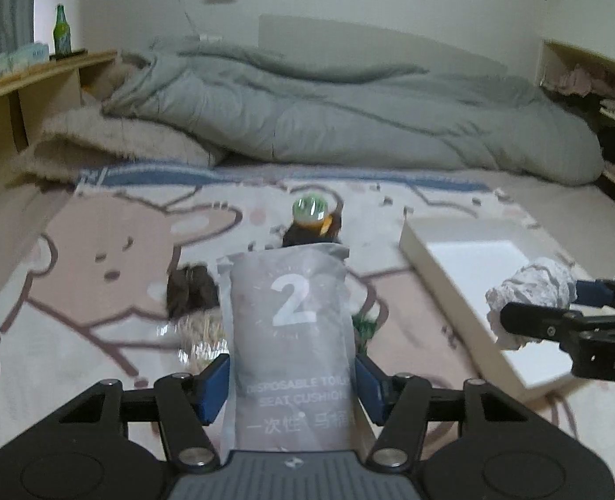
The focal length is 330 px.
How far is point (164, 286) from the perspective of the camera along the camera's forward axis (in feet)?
1.305

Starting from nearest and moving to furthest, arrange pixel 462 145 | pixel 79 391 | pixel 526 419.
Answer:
pixel 526 419 → pixel 79 391 → pixel 462 145

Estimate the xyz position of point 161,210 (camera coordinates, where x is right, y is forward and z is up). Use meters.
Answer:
(-0.259, 0.547, 0.075)

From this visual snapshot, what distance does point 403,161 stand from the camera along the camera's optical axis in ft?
2.725

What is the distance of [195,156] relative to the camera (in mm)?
693

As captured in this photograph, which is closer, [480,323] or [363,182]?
[480,323]

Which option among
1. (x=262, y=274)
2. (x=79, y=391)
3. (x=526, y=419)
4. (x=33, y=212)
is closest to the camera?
(x=526, y=419)

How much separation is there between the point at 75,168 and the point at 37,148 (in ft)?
0.455

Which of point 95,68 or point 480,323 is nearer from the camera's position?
point 480,323

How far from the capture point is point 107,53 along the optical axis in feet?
2.871

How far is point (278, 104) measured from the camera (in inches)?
31.16

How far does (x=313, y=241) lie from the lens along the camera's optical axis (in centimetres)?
46.5

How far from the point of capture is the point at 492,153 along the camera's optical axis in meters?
0.896

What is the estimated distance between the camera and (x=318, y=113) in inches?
31.85

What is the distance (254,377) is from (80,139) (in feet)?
2.276

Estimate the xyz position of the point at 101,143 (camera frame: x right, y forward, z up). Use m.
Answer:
(-0.427, 0.571, 0.237)

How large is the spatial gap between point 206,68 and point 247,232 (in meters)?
0.576

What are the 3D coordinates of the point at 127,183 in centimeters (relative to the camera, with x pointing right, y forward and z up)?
(-36.0, 58.7, 14.2)

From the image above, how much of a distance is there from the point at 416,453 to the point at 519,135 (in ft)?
3.935

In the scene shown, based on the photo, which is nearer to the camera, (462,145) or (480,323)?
(480,323)

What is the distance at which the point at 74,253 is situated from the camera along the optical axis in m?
0.407

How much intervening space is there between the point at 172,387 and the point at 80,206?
57.6 centimetres

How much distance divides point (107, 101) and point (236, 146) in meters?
0.326
